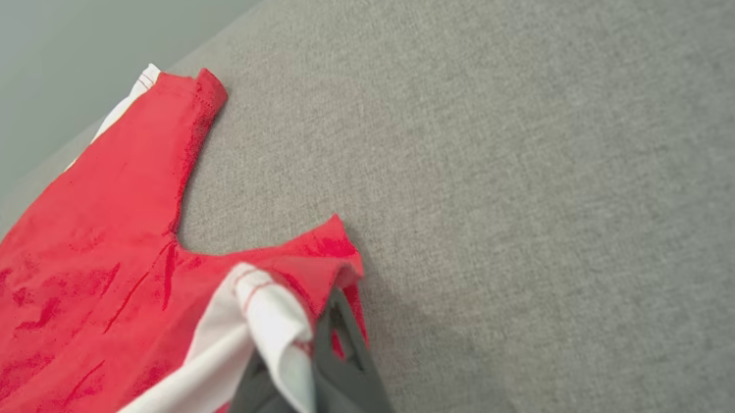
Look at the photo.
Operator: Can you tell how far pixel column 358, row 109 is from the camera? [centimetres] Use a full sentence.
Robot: Along the camera's viewing axis, pixel column 358, row 109 is 23.1 centimetres out.
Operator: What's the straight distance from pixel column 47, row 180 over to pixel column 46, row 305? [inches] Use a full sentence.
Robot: The actual distance between pixel column 47, row 180 and pixel column 46, row 305 is close to 6.9 inches.
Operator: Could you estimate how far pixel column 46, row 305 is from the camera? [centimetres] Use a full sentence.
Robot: From the lens, pixel column 46, row 305 is about 25.7 centimetres away.
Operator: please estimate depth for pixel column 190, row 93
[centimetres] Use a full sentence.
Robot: Relative to the camera, pixel column 190, row 93 sits at a depth of 29.5 centimetres.
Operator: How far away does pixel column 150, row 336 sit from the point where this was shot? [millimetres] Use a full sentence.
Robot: Pixel column 150, row 336 appears at a camera distance of 212 millimetres.
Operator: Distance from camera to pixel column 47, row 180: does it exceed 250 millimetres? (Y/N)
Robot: Y.
